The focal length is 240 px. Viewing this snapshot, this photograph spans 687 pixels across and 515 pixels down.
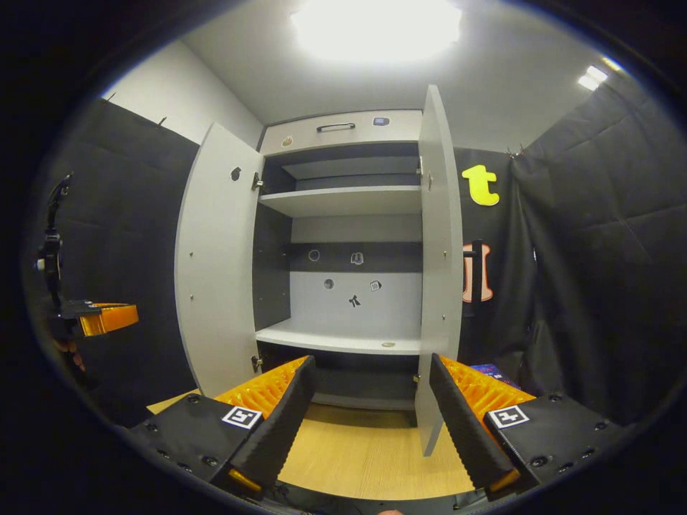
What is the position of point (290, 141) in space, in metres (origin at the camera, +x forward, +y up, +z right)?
(0.621, 0.403, -0.177)

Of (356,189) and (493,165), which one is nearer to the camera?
(356,189)

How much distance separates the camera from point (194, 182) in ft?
1.354

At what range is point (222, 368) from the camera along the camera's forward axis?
0.470 m

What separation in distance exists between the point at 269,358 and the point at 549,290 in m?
1.162

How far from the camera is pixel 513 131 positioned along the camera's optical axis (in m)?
1.003

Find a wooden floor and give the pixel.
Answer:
[358,458]

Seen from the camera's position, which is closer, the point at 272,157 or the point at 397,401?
the point at 397,401

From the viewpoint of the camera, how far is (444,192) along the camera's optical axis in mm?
285

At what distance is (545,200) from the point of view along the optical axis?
693mm

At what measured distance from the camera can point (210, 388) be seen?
0.406 meters

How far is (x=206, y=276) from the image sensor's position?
47.4 centimetres

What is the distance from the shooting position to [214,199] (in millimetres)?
487

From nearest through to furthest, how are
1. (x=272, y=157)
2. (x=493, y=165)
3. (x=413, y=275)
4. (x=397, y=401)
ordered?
(x=397, y=401)
(x=272, y=157)
(x=413, y=275)
(x=493, y=165)

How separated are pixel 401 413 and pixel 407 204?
31.24 inches

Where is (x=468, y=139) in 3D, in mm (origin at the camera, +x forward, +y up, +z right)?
(1092, 845, 734)

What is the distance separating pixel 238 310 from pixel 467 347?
102.9cm

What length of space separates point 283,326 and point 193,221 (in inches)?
20.03
